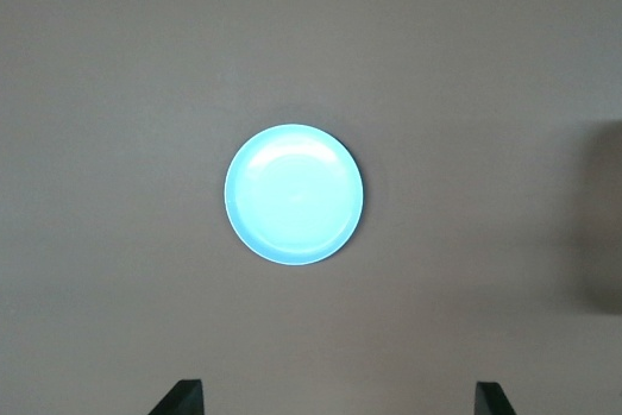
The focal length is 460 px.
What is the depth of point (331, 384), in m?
0.655
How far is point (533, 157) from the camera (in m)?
0.601
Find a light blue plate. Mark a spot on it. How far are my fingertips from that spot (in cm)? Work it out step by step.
Where the fingertips would meet: pixel (338, 407), depth ≈ 16.4 cm
Light blue plate: pixel (294, 189), depth ≈ 62.0 cm
Ahead = object depth - fingertip depth = 62.0 - 16.4 = 45.6 cm
Right of the fingertips ≈ -8.8 cm
Down from the fingertips ≈ -12.1 cm
Distance = √(ahead² + right² + down²) = √(45.6² + (-8.8)² + (-12.1)²) = 48.0 cm
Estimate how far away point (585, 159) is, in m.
0.597
